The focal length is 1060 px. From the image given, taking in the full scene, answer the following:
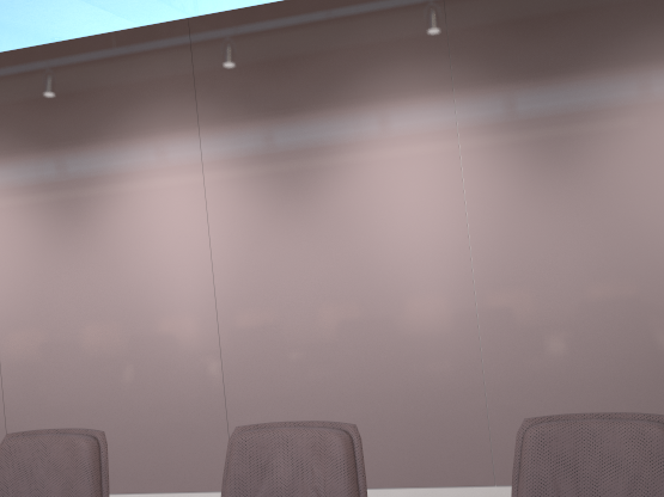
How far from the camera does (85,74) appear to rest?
6637 mm

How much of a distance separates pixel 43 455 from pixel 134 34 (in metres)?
3.45

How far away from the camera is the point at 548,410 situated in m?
5.97

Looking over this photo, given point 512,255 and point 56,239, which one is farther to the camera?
point 56,239

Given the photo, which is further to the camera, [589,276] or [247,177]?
[247,177]

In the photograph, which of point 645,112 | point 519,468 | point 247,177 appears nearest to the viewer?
point 519,468

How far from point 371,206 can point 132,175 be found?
60.6 inches

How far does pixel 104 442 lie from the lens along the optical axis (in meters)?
3.76

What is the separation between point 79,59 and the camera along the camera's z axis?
665 centimetres

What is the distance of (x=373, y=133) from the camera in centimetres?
618

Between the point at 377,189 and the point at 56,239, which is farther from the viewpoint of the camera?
the point at 56,239

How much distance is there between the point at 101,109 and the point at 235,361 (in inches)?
71.1

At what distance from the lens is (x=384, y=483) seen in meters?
6.21

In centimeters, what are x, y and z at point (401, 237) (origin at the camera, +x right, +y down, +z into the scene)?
(39, -7, 615)

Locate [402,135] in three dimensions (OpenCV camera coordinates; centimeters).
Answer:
(40, -65, 614)

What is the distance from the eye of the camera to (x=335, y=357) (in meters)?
6.26

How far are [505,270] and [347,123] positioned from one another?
1234 mm

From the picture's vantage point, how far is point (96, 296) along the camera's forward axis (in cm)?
665

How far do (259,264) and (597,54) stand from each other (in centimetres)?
225

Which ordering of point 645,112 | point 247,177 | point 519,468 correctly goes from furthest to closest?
point 247,177, point 645,112, point 519,468

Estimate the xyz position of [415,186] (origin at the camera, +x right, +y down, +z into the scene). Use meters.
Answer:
(0.47, -0.35, 6.12)

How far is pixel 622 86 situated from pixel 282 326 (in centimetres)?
234

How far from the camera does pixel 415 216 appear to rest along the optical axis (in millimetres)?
6127
